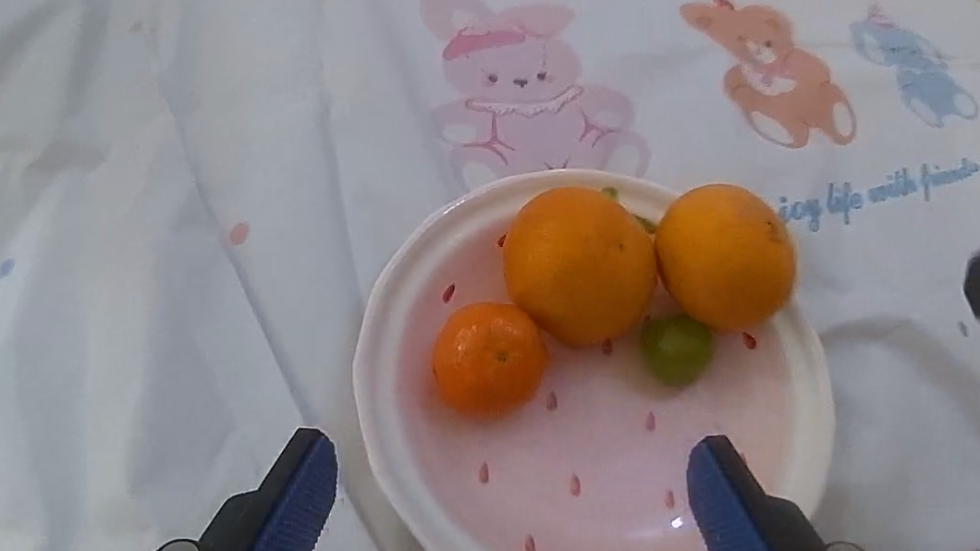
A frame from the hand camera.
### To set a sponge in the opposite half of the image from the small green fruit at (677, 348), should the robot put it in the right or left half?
Left

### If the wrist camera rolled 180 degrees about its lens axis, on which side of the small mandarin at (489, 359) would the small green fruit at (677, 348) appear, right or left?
Left

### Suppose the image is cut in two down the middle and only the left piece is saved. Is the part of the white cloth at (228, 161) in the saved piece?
Yes

